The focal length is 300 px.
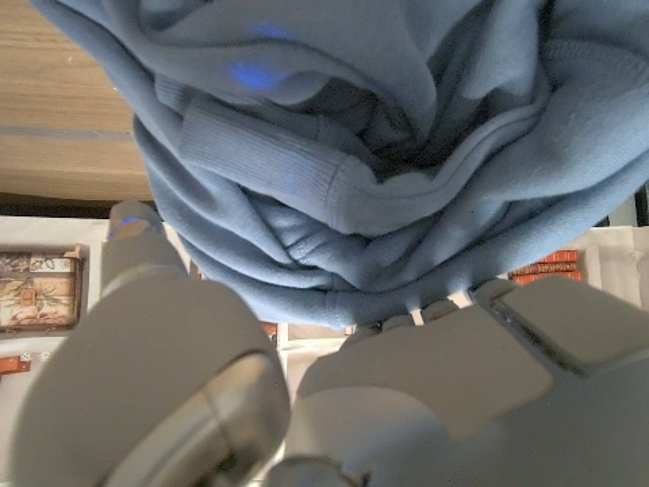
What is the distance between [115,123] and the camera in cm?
31.0

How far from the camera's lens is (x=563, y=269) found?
504 mm

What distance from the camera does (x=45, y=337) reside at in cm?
50.9

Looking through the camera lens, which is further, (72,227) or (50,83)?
(72,227)

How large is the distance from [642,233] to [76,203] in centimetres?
103.2

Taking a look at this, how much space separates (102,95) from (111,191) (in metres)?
0.284

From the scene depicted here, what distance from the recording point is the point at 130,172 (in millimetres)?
428

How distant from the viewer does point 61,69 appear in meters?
0.239

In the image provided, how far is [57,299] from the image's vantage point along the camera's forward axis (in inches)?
20.34

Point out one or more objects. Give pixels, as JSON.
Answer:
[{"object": "hoodie", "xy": [383, 149]}]

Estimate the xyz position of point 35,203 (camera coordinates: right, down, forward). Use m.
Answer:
(-0.516, -0.064, 0.567)

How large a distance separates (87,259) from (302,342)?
1.260 ft

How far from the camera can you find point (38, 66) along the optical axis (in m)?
0.236

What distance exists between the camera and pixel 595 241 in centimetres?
51.8

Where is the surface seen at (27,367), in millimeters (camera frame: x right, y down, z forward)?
(-475, 183, 501)

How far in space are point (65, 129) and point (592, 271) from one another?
0.784 m
